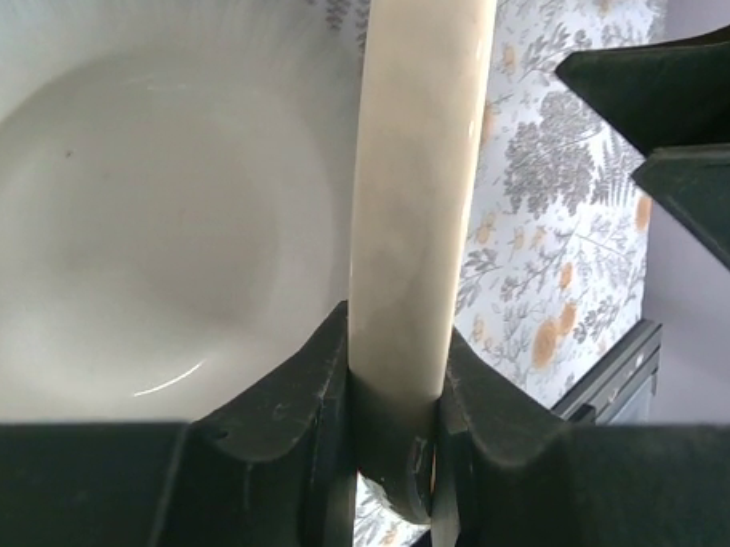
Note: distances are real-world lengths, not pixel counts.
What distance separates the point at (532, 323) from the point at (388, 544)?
18.4 centimeters
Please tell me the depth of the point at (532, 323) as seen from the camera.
45.3 centimeters
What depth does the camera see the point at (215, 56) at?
18.2 centimeters
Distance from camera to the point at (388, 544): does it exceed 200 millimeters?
Yes
